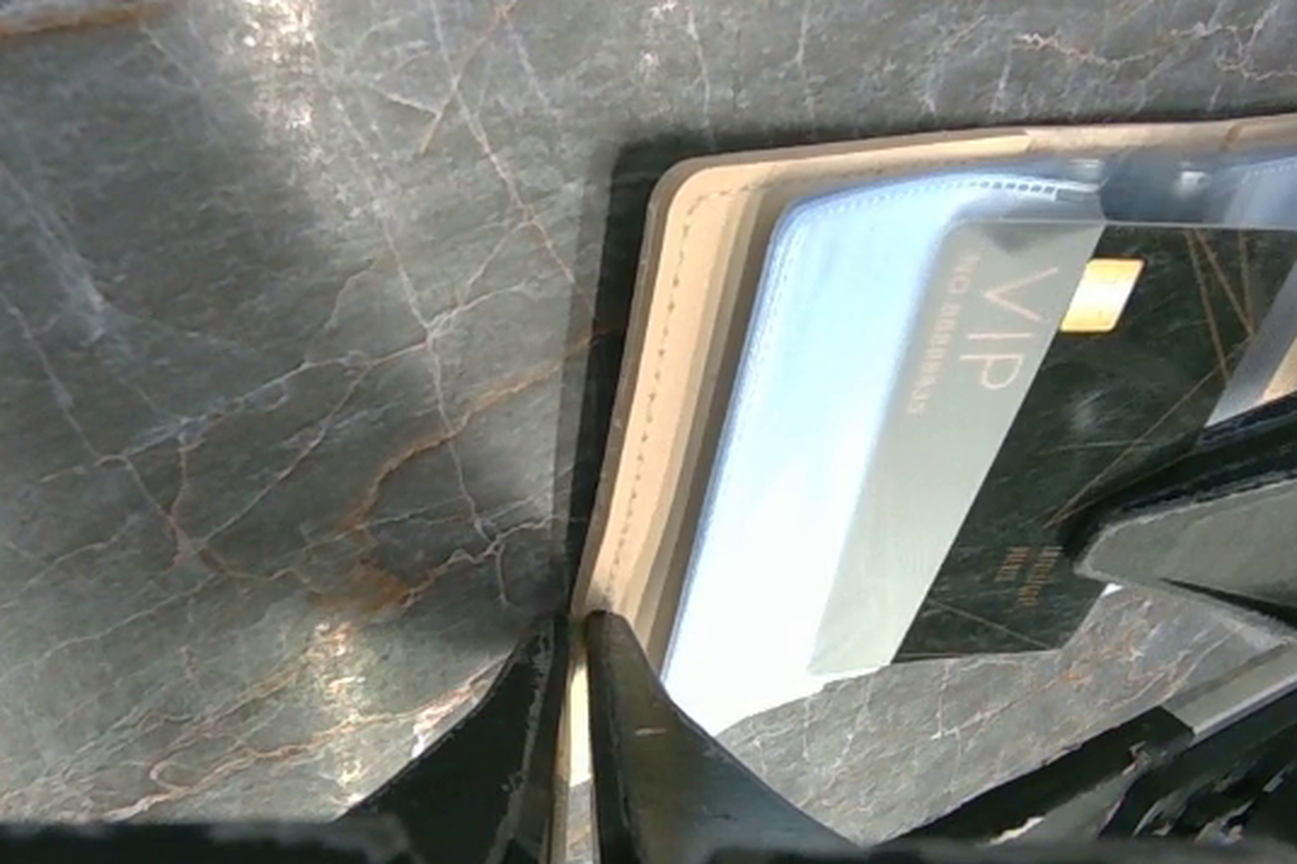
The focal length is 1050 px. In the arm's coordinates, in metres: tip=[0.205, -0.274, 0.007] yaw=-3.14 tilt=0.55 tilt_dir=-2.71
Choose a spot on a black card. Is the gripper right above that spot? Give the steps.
Black card: at (1133, 378)
Where the gripper would land: (565, 625)
Offset right in the picture ~ 0.085 m
Offset up in the picture ~ 0.027 m
Picture right, in the arm's axes = (cos(yaw), sin(yaw)) = (cos(-3.14), sin(-3.14)) = (-1.000, -0.002)
Picture up, in the arm's axes = (-sin(yaw), cos(yaw)) = (0.002, -1.000)
Move = offset right * picture right + offset up * picture up = 0.085 * (-1.000, -0.002) + 0.027 * (0.002, -1.000) = (-0.085, -0.027) m
Goal = tip + move = (0.205, -0.274) + (-0.085, -0.027) = (0.120, -0.301) m
Distance to move = sqrt((-0.085)**2 + (-0.027)**2) = 0.089 m
Lined up (within 0.02 m)? 0.089 >= 0.02, so no
